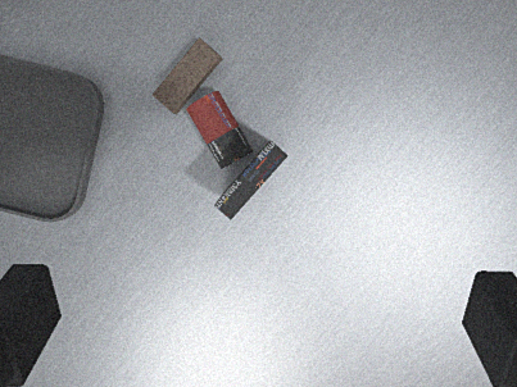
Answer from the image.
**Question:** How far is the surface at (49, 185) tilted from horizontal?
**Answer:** about 0°

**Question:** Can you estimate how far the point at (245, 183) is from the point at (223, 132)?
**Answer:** about 68 mm

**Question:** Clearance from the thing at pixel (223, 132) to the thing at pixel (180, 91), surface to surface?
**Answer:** about 7 mm

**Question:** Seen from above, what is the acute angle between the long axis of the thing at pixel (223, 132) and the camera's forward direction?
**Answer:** about 34°

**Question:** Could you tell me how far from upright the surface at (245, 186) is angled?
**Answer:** about 90°

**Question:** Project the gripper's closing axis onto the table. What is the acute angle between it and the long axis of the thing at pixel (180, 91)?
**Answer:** about 50°

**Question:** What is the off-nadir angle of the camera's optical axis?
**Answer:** about 7°

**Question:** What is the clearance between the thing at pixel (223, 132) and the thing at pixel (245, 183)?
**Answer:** about 5 mm

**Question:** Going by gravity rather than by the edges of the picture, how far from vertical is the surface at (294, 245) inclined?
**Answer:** about 90°

